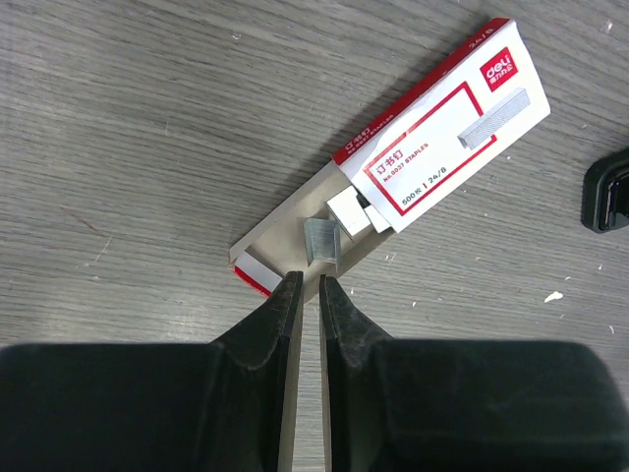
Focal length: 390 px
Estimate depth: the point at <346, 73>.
12.5cm, roughly.
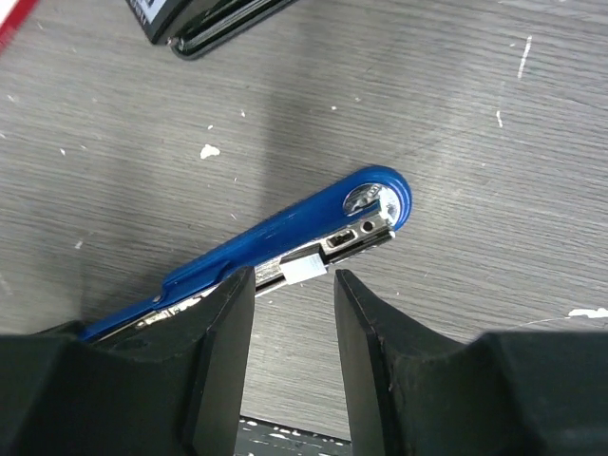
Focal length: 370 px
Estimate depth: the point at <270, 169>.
19.6cm, roughly.
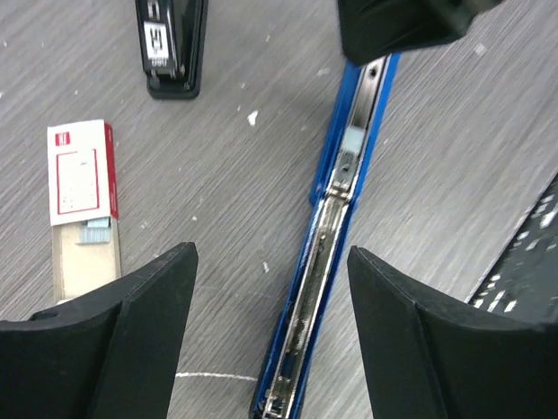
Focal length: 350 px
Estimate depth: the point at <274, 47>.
26.8cm, roughly.
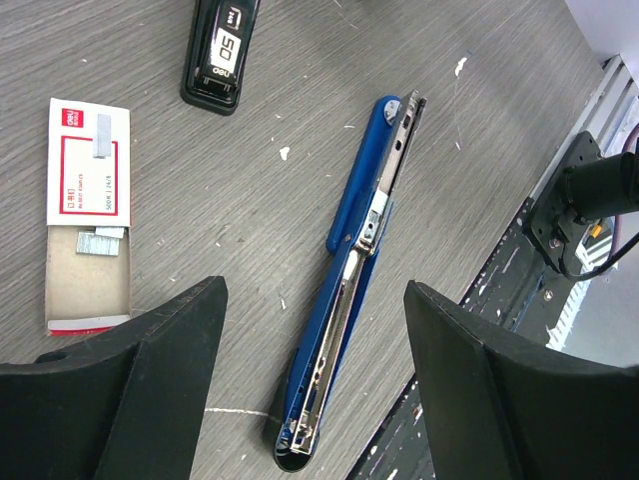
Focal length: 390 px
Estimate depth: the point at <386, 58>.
34.7cm, roughly.
